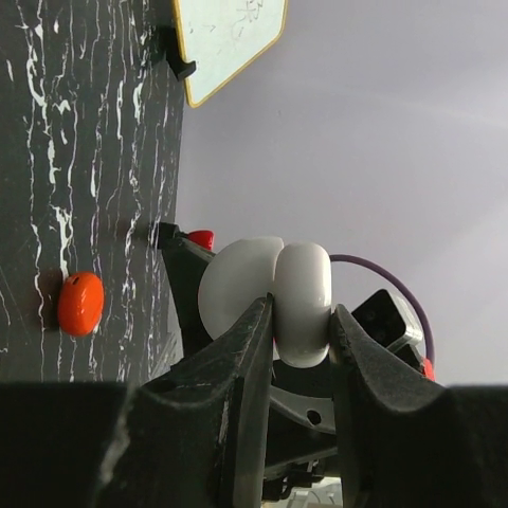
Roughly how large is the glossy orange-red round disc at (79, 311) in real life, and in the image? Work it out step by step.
Actual size ≈ 4.9 cm
Opposite edges: (76, 335), (85, 272)
Size in pixels = √((85 − 76)² + (335 − 272)²) = 64 px
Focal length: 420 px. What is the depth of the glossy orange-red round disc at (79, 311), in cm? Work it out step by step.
Depth = focal length × actual size ÷ size in pixels = 420 × 4.9 ÷ 64 = 32.2 cm
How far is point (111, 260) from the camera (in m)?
0.415
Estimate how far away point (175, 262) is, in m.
0.224
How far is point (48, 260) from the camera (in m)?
0.284
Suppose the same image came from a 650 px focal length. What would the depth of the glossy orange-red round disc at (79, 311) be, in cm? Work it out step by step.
Depth = focal length × actual size ÷ size in pixels = 650 × 4.9 ÷ 64 = 49.8 cm
